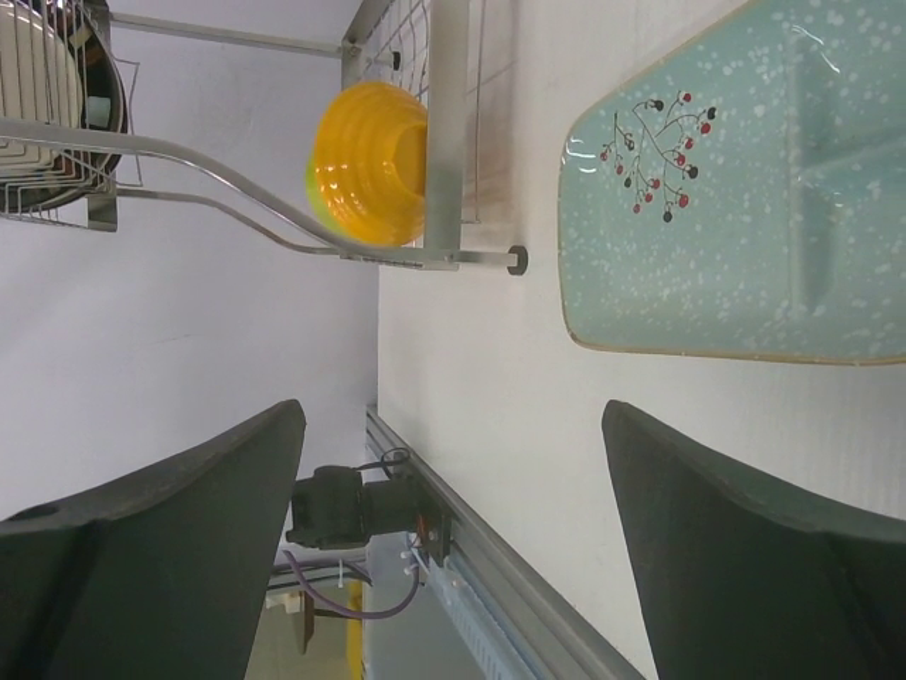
To line up with the gripper, the yellow bowl at pixel (373, 133) must be moved to the right in this image.
the yellow bowl at pixel (373, 133) is the destination; in depth from the camera, the teal dish at pixel (734, 184) goes farther
Since the teal dish at pixel (734, 184) won't move, the yellow bowl at pixel (373, 133) must go to the right in the image to meet it.
